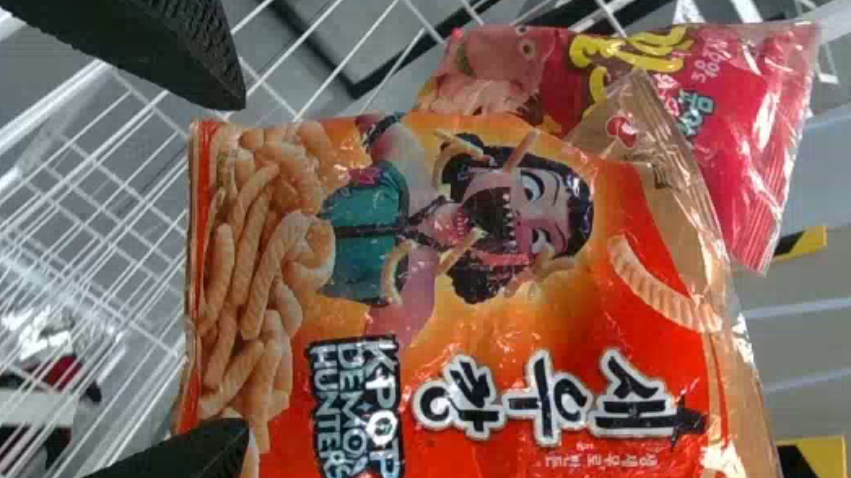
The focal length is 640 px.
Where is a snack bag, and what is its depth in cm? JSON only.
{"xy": [469, 312], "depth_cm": 22.8}
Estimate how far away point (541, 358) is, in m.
0.23
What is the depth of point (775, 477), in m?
0.23
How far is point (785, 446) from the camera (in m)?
1.33
